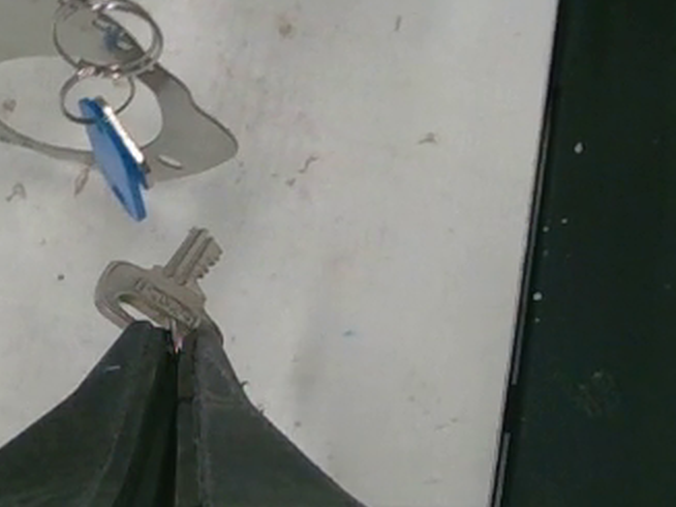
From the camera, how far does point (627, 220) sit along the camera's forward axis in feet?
1.045

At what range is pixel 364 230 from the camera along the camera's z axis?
0.314 m

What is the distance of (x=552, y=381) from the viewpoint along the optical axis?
0.298 m

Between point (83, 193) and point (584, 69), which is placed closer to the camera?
point (83, 193)

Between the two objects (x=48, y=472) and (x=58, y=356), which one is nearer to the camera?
(x=48, y=472)

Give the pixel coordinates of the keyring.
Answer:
(19, 75)

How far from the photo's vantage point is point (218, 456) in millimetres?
88

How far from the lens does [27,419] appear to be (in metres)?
0.284

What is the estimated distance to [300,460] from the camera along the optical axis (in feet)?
0.295

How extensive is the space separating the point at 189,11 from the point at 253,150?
6.6 cm

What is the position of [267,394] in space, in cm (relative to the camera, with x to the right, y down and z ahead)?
(-2.4, 4.5, 29.1)

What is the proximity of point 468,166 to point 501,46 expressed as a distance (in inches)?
2.05

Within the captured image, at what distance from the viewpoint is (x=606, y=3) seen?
351mm

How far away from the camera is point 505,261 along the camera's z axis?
0.312 metres

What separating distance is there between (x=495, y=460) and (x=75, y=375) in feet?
0.450

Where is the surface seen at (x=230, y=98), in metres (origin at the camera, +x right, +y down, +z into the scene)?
(-0.041, -0.058, 0.331)

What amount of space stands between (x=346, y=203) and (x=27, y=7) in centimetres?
14.9

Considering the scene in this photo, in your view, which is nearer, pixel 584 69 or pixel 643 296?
pixel 643 296

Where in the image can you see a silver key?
(158, 294)
